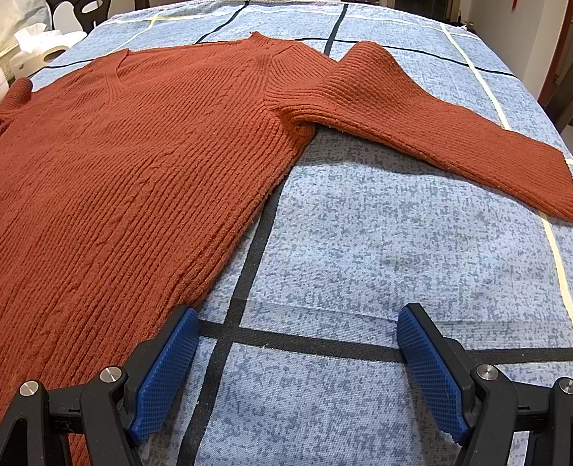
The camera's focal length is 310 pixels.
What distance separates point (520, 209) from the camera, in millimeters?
~145mm
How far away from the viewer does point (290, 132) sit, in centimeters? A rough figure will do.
~18cm
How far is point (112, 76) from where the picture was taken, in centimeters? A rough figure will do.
~28cm
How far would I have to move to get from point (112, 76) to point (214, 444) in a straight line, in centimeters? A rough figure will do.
~35cm
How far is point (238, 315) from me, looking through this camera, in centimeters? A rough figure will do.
~12cm
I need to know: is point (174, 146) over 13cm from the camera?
yes
